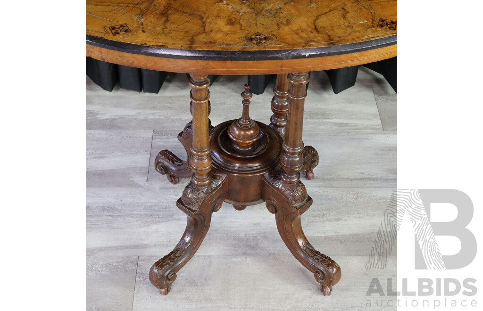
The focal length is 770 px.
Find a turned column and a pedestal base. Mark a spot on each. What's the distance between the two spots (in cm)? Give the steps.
Turned column: at (200, 130), depth ≈ 201.8 cm
Pedestal base: at (244, 178), depth ≈ 219.1 cm
Gap across the image ≈ 17.4 cm
Depth gap = 219.1 - 201.8 = 17.3 cm
Straight-line distance = sqrt(gap across the image^2 + depth gap^2) = sqrt(17.4^2 + 17.3^2) = 24.5 cm
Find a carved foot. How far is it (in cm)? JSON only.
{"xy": [293, 231], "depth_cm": 219.5}
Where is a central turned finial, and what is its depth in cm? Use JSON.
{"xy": [245, 125], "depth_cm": 223.2}
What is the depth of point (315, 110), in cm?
292.0
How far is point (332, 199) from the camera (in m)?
2.501
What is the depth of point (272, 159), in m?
2.225
